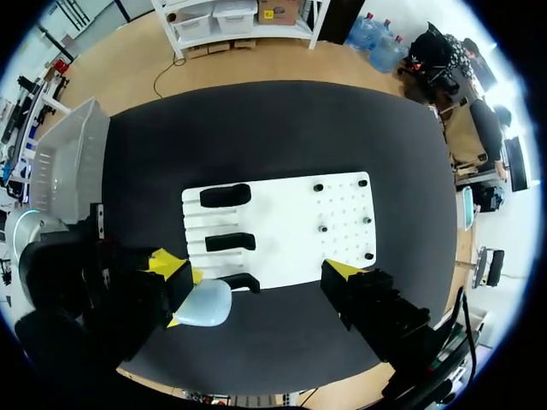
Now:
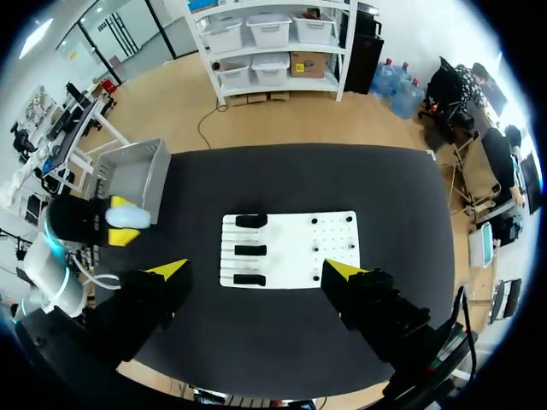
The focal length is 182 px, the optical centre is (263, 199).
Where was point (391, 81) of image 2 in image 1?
[371, 35]
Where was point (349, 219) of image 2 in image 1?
[363, 182]
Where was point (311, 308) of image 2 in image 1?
[320, 303]
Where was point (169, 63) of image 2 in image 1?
[123, 27]
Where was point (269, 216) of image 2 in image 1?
[253, 185]
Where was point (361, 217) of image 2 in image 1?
[375, 180]
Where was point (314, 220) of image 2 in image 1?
[318, 187]
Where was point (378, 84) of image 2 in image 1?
[356, 36]
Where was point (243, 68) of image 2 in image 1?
[202, 17]
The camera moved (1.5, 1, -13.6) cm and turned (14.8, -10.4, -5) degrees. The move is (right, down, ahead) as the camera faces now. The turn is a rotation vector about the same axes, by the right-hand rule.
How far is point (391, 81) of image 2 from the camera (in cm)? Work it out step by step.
Match in image 1: (371, 35)
Lens distortion: too large to triangulate
Depth ≈ 118.7 cm
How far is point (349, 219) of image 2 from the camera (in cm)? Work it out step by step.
Match in image 1: (363, 182)
Lens distortion: too large to triangulate
Depth ≈ 35.5 cm
